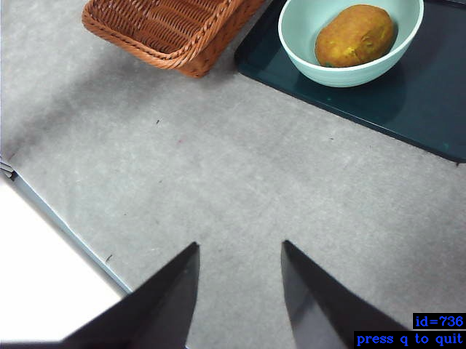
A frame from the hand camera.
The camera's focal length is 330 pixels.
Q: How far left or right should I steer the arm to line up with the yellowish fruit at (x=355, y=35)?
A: 101 mm to the right
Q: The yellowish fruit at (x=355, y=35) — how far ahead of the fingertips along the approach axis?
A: 207 mm
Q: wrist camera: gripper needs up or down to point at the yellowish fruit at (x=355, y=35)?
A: up
